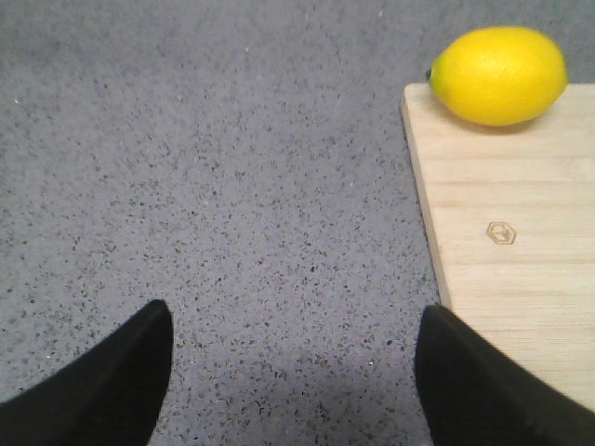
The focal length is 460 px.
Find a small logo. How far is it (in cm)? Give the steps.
Position in the image: (502, 231)
Edges: (486, 233), (515, 233)
Span in pixels = 515 - 486 = 29 px
Actual span ≈ 1.7 cm
Depth = focal length * actual span / span in pixels = 460 * 1.7 / 29 = 27.0 cm
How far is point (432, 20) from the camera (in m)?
0.437
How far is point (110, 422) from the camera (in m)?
0.078
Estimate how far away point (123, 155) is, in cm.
33.5
